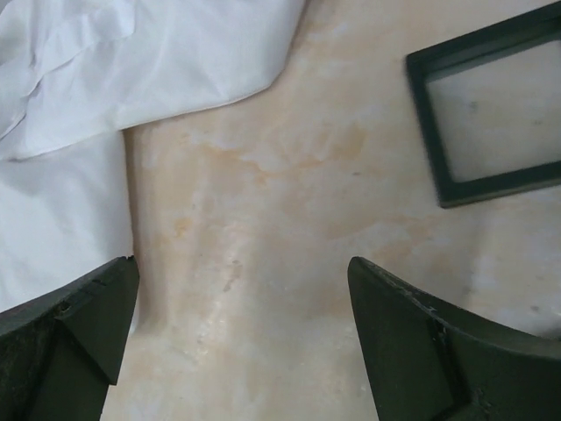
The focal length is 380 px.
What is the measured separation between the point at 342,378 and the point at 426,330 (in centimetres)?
11.3

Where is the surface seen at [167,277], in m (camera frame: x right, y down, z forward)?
(-0.071, 0.042, 0.233)

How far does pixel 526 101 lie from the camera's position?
0.17 meters

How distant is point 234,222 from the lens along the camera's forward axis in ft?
0.72

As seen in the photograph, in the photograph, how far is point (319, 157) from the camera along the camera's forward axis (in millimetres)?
207

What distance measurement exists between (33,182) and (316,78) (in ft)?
0.64

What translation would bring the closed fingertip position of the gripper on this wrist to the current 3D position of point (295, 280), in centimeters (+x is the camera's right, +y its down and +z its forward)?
(2.4, 1.5, 5.4)

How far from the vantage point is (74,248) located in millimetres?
224

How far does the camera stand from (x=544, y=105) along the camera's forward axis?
0.17 m

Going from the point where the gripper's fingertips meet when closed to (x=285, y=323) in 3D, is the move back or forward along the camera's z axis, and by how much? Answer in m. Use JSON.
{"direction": "forward", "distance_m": 0.052}

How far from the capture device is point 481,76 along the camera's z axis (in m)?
0.18

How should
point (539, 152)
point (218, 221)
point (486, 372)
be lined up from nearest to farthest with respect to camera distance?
point (486, 372), point (539, 152), point (218, 221)

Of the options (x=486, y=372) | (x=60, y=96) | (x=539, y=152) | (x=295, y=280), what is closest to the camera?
(x=486, y=372)

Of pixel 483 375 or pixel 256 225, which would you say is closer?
pixel 483 375

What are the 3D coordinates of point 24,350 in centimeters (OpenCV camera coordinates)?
(-5.0, 2.8, 7.0)

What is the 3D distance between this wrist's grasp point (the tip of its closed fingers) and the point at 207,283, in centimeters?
8.2

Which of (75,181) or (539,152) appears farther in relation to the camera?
(75,181)

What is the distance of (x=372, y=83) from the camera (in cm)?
20.1

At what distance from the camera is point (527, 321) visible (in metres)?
0.16

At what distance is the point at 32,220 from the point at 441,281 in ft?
0.81

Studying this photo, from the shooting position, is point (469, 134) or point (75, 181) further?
point (75, 181)

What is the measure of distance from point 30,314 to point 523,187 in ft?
0.56

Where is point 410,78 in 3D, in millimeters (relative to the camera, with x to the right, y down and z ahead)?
(58, -59, 175)

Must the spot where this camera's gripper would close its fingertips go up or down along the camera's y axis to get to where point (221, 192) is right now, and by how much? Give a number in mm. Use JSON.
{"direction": "up", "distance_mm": 32}

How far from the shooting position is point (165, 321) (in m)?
0.23

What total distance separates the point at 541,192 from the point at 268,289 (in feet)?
0.43

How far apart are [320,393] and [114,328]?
0.374ft
